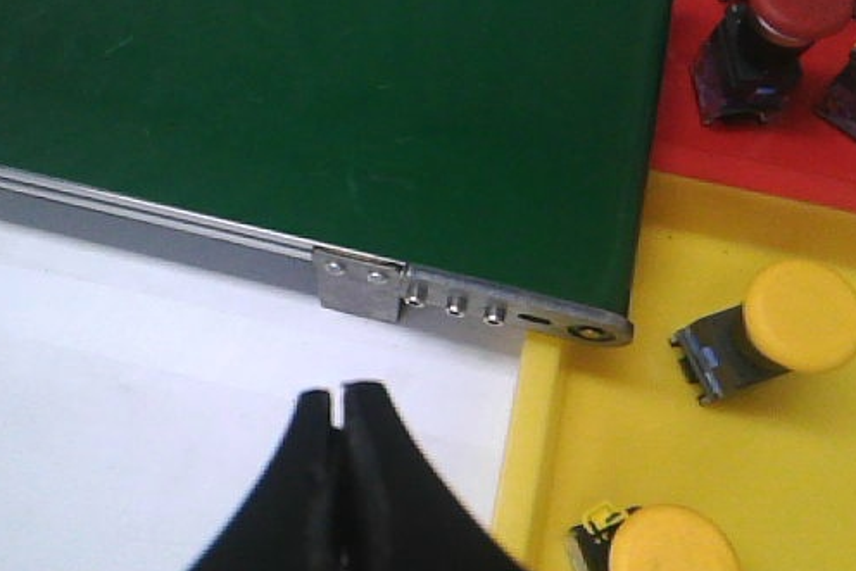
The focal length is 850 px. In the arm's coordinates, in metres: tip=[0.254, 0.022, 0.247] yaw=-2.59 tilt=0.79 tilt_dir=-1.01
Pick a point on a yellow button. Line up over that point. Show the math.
Yellow button: at (672, 561)
Where the gripper would land: (360, 560)
Gap right in the image ≈ 0.092 m
Gap up in the image ≈ -0.006 m
Image right, in the arm's axes = (cos(yaw), sin(yaw)) = (cos(-2.59), sin(-2.59)) = (-0.852, -0.524)
Image up, in the arm's axes = (-sin(yaw), cos(yaw)) = (0.524, -0.852)
Move = gap right * image right + gap up * image up = 0.092 * (-0.852, -0.524) + (-0.006) * (0.524, -0.852) = (-0.082, -0.043) m
Goal = tip + move = (0.254, 0.022) + (-0.082, -0.043) = (0.172, -0.021) m
Distance to move = sqrt((-0.082)^2 + (-0.043)^2) = 0.093 m
Already lined up (within 0.02 m)? 0.093 >= 0.02, so no
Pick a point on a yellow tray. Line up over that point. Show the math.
Yellow tray: at (786, 461)
Where the gripper would land: (360, 560)
Gap right in the image ≈ 0.166 m
Gap up in the image ≈ 0.034 m
Image right, in the arm's axes = (cos(yaw), sin(yaw)) = (cos(-2.59), sin(-2.59)) = (-0.852, -0.524)
Image up, in the arm's axes = (-sin(yaw), cos(yaw)) = (0.524, -0.852)
Move = gap right * image right + gap up * image up = 0.166 * (-0.852, -0.524) + 0.034 * (0.524, -0.852) = (-0.124, -0.116) m
Goal = tip + move = (0.254, 0.022) + (-0.124, -0.116) = (0.130, -0.094) m
Distance to move = sqrt((-0.124)^2 + (-0.116)^2) = 0.170 m
Already lined up (within 0.02 m)? 0.170 >= 0.02, so no
